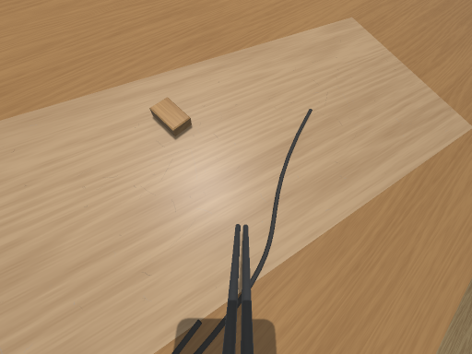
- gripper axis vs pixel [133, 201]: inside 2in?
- no
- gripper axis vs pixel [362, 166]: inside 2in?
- no
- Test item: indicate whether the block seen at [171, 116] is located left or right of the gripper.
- left
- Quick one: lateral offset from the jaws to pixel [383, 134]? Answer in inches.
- right by 5.6in
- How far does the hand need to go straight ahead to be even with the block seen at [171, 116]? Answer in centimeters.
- roughly 3.8cm
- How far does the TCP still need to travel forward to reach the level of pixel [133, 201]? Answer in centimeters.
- roughly 0.6cm
